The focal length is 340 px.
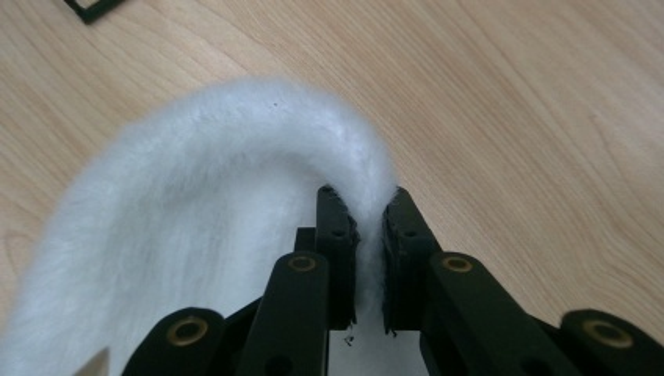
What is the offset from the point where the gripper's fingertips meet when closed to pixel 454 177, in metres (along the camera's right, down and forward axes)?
(0.047, -0.011, 0.041)

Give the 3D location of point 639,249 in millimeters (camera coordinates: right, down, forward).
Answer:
(141, 29, 155)

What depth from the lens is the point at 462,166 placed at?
15.4cm

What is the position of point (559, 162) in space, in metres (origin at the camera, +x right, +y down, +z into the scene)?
(0.107, -0.012, 0.158)

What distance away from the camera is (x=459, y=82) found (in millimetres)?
160

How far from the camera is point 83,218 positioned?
0.390ft

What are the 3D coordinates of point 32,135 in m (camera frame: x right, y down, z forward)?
(-0.126, -0.022, 0.142)

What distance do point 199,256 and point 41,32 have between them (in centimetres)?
12.3

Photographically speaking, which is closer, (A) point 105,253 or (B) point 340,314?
(B) point 340,314

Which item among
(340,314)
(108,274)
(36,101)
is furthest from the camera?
(36,101)

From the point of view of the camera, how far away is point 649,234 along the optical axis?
0.511 feet

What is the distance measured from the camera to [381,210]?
9.6cm

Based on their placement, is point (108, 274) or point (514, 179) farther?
point (514, 179)

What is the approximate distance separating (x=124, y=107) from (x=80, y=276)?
2.85 inches

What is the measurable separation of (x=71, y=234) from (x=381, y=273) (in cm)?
10.8

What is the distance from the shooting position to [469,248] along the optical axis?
0.149 metres

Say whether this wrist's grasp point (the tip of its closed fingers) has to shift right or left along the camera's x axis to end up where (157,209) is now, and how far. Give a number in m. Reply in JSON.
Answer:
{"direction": "left", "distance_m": 0.073}

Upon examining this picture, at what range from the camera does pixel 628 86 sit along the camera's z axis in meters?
0.165

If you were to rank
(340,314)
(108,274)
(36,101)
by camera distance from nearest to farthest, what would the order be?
(340,314) < (108,274) < (36,101)

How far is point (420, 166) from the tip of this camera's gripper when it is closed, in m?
0.053

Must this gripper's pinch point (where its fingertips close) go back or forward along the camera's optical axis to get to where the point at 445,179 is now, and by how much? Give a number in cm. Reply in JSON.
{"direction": "forward", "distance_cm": 4.0}

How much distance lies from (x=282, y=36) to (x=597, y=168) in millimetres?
159

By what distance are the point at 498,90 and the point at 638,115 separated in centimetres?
7.0

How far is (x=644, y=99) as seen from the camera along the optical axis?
0.539ft

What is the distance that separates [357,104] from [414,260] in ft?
0.314

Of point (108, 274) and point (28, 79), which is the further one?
point (28, 79)

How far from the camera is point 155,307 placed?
124mm
